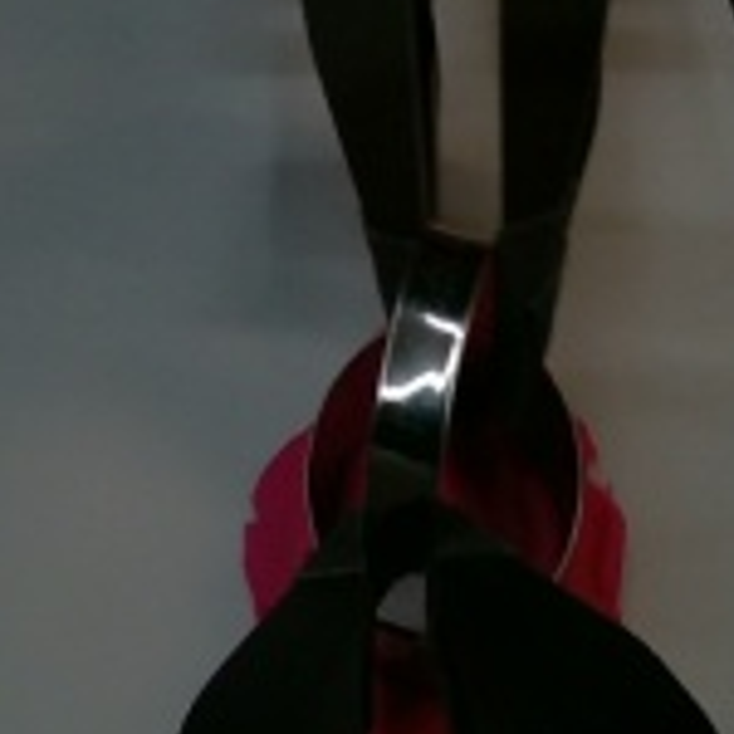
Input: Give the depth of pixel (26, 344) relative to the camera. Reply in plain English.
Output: Estimated at 7.2 inches.
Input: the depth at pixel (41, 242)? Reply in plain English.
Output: Estimated at 7.7 inches.
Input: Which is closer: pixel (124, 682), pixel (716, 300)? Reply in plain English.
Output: That would be pixel (124, 682).
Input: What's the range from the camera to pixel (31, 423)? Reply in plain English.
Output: Around 6.9 inches.
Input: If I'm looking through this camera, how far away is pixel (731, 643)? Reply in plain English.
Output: Approximately 6.3 inches.
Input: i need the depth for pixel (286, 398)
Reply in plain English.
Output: It's 7.3 inches away.
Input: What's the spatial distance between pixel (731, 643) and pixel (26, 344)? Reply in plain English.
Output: 6.6 inches or so.
